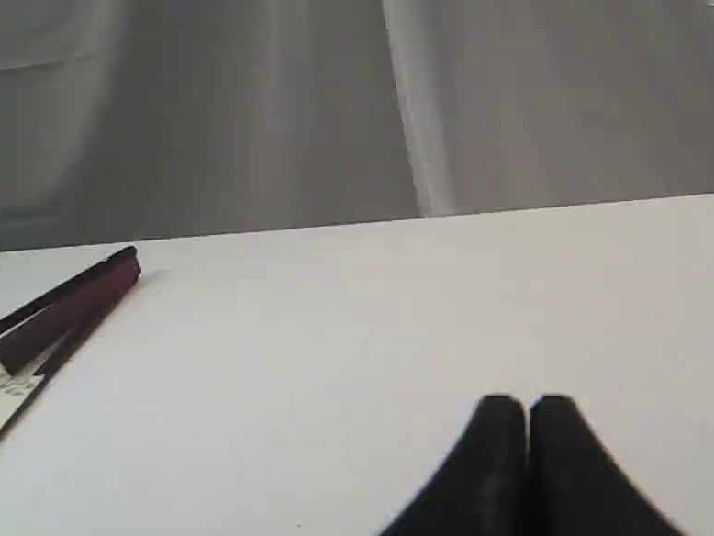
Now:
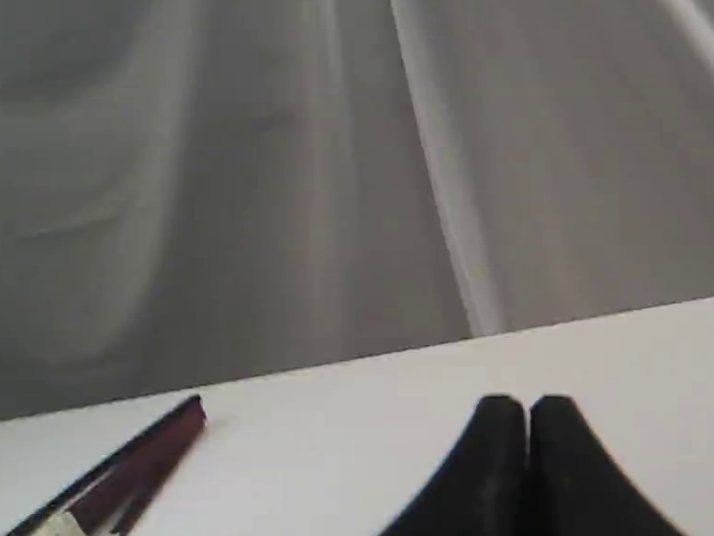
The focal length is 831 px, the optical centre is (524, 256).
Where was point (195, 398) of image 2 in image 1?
[130, 250]
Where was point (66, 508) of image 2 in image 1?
out of view
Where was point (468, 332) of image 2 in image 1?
[417, 210]
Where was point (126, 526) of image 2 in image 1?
[51, 368]
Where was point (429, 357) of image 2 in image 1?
[377, 231]
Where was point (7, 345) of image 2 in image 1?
out of view
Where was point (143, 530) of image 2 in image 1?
[69, 374]
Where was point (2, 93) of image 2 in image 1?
out of view
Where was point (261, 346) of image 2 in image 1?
[205, 207]
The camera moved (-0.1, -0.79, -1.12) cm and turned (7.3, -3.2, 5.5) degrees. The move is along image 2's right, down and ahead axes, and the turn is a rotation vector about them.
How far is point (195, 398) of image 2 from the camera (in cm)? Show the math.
Match in image 1: (130, 250)
Lens distortion: small
Corrected for the turn = (130, 250) rotated by (-7.3, 3.2, -5.5) degrees = (188, 390)
Parallax in y = 390 − 398 = -8 px, too small to triangulate
Estimated depth ≈ 66.2 cm
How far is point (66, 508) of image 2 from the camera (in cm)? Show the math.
Match in image 1: out of view, so can't triangulate
Estimated depth ≈ 55.0 cm
